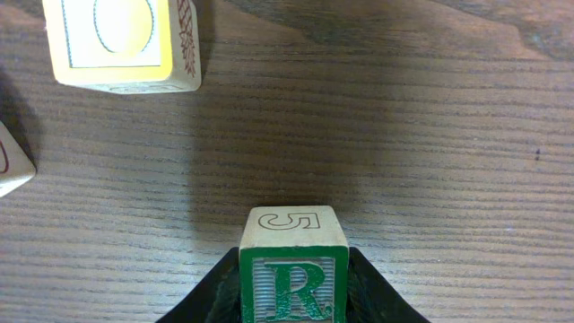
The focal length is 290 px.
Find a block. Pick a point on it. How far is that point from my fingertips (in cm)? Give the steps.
Where the fingertips would meet: at (286, 264), depth ≈ 9.5 cm
Block: at (293, 248), depth ≈ 7.5 cm
Forward = object depth - fingertip depth = 7.5 - 9.5 = -2.0 cm
Right of the fingertips ≈ 0.2 cm
Down from the fingertips ≈ -1.1 cm
Straight-line distance = √(forward² + right² + down²) = √((-2.0)² + 0.2² + (-1.1)²) = 2.3 cm
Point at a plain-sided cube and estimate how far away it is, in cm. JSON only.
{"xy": [16, 167], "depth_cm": 9.7}
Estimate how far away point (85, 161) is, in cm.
10.4
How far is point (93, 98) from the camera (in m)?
0.101
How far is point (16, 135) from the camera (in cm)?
10.2
